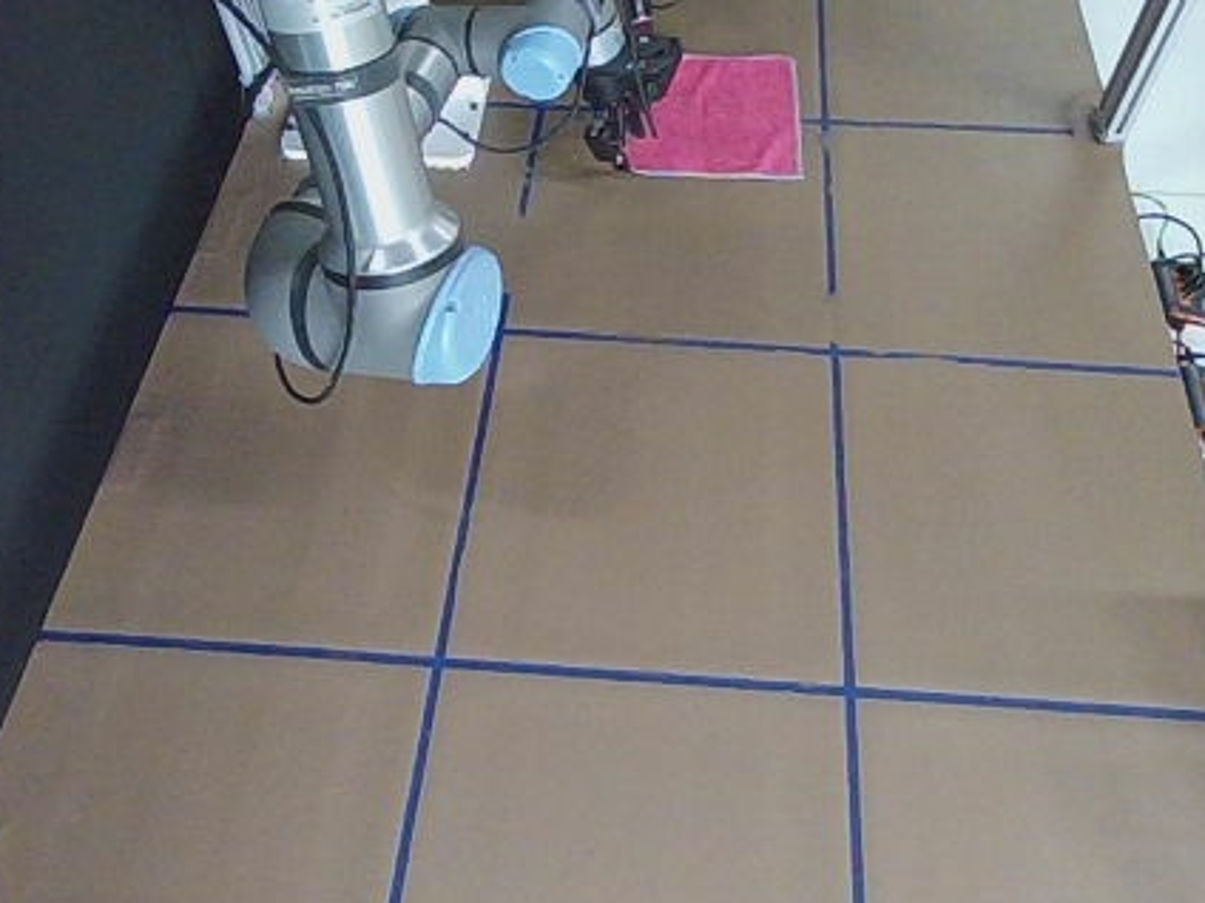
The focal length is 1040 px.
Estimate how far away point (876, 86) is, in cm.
150.7
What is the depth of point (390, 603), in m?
1.056
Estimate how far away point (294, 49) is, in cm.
72.5
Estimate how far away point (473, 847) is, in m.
0.926
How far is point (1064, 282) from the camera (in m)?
1.296
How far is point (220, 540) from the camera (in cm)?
109.4
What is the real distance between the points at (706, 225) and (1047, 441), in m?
0.491
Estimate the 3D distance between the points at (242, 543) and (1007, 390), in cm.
86.3
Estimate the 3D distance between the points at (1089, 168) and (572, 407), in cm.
78.2
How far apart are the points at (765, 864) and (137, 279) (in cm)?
106.2
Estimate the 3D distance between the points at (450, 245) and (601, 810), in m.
0.524
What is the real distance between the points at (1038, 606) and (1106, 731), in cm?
13.0
